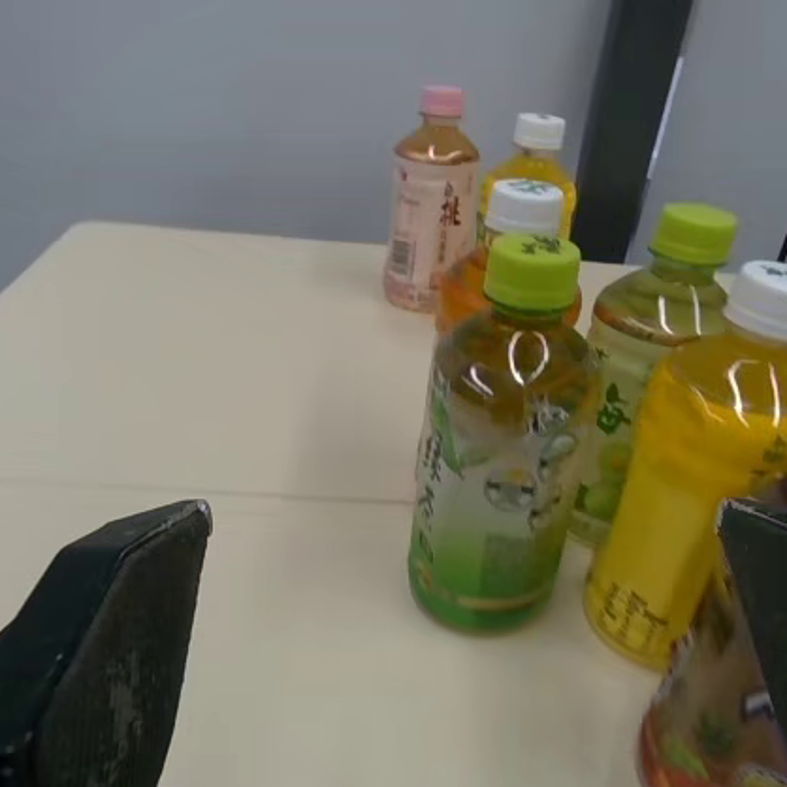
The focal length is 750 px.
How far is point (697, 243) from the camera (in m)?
0.28
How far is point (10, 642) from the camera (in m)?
0.06
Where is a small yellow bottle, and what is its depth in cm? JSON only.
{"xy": [725, 422], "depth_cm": 23.0}
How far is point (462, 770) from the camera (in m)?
0.25
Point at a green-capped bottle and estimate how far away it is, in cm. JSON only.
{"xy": [511, 405], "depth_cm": 23.8}
